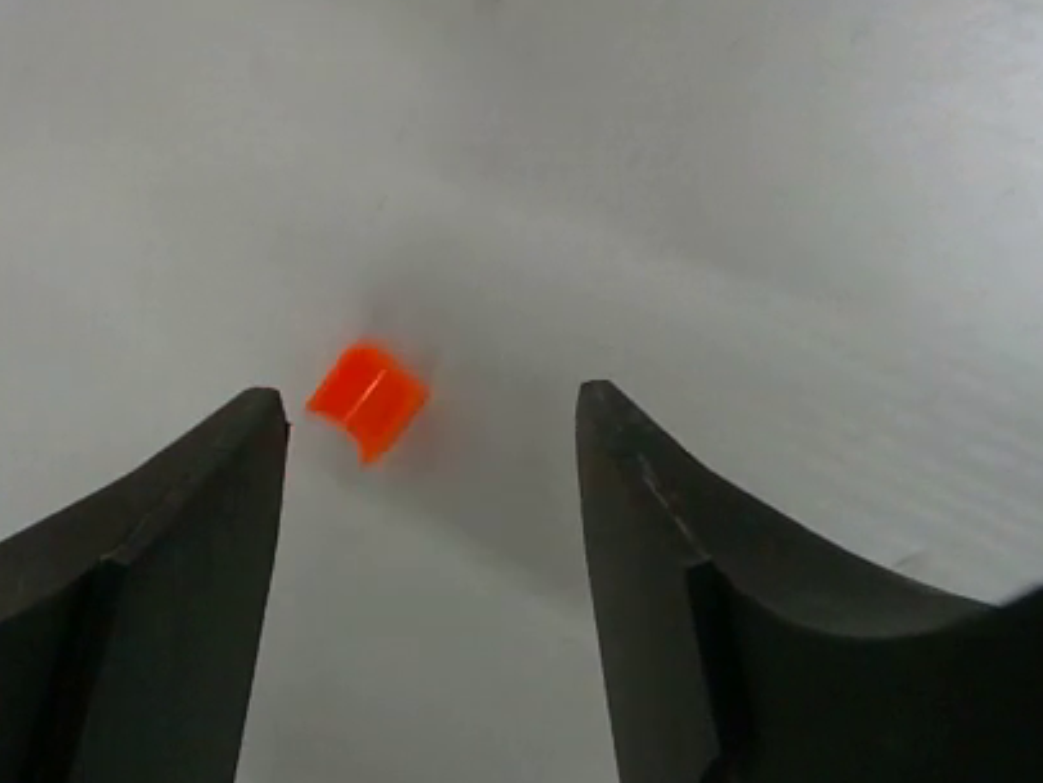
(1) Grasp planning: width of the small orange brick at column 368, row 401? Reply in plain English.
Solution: From the image, the width of the small orange brick at column 368, row 401 is estimated at 18 millimetres.
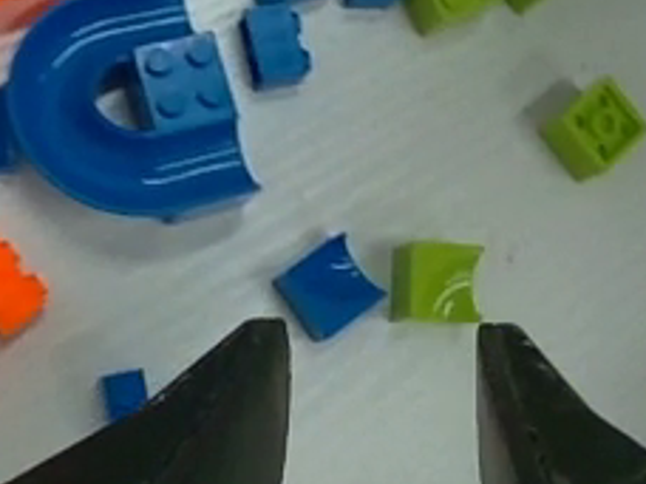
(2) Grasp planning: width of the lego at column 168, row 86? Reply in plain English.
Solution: From the image, the width of the lego at column 168, row 86 is estimated at 16 millimetres.
